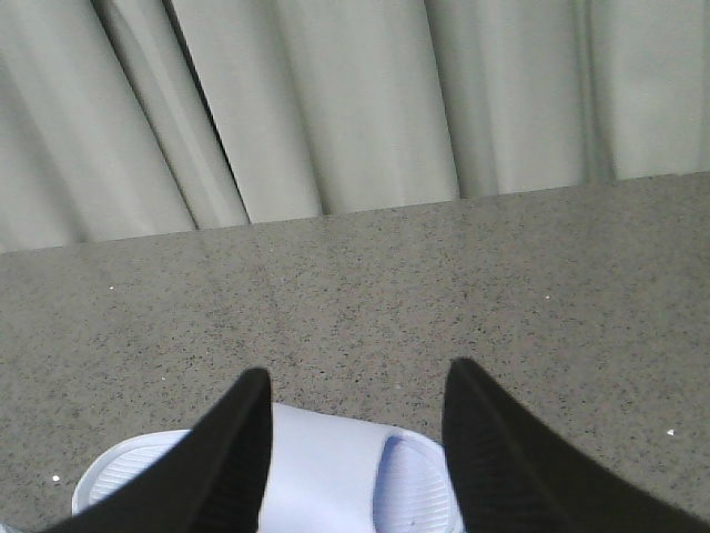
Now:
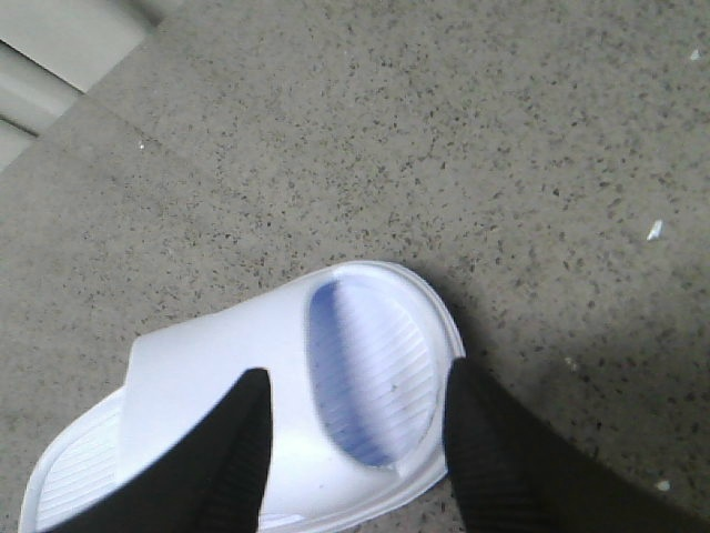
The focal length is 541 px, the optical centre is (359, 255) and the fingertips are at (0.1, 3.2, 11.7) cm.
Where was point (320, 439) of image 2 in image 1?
[367, 520]
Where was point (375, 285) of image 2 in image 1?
[429, 455]
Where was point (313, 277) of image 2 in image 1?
[388, 427]
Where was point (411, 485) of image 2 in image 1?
out of view
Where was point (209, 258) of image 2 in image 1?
[301, 379]
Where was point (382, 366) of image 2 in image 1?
[409, 507]
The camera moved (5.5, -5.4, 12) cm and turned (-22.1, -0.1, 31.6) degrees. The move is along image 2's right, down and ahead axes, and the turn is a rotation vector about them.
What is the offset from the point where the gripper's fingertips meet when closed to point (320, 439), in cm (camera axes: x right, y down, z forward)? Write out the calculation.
In image 1: (367, 520)
Lens distortion: small
With the camera's turn undone = (367, 520) rotated by (22.1, 0.1, -31.6) degrees = (439, 264)
Shift in y = 264 - 439 = -175 px
Pixels from centre = 264 - 255 = 9 px
Depth = (focal length × move down - pixels from centre × move ahead) / shift = (541 × (-5.4) - 9 × 12) / (-175) = (-2921.4 - 108) / (-175) = -3029.4 / (-175) = 17.3 cm
Right of the camera = (x - centre x) × depth / focal length = (320 - 359) × 17.3 / 541 = -1.2 cm
Down from the camera = (y - centre y) × depth / focal length = (439 - 255) × 17.3 / 541 = 5.9 cm
From the fingertips = (right, down, depth) - fingertips = (-1.2, 5.9, 17.3) - (0.1, 3.2, 11.7) = (-1.3, 2.7, 5.6) cm
Between the fingers? no
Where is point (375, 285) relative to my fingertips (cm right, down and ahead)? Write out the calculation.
In image 1: (429, 455)
Lens distortion: small
With the camera's turn undone = (429, 455) rotated by (22.1, 0.1, -31.6) degrees = (462, 185)
Shift in y = 185 - 285 = -100 px
Pixels from centre = 185 - 255 = -70 px
Depth = (focal length × move down - pixels from centre × move ahead) / shift = (541 × (-5.4) - (-70) × 12) / (-100) = (-2921.4 - (-840)) / (-100) = -2081.4 / (-100) = 20.8 cm
Right of the camera = (x - centre x) × depth / focal length = (375 - 359) × 20.8 / 541 = 0.6 cm
Down from the camera = (y - centre y) × depth / focal length = (285 - 255) × 20.8 / 541 = 1.2 cm
From the fingertips = (right, down, depth) - fingertips = (0.6, 1.2, 20.8) - (0.1, 3.2, 11.7) = (0.5, -2.0, 9.1) cm
Between the fingers? no
